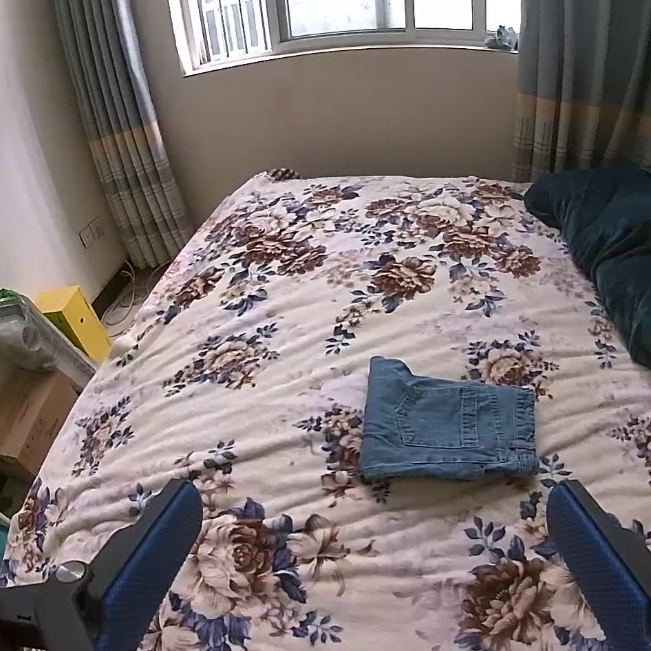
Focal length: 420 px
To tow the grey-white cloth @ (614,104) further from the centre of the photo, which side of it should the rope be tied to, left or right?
right
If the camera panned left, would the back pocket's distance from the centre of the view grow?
yes
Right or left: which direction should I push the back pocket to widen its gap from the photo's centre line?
right
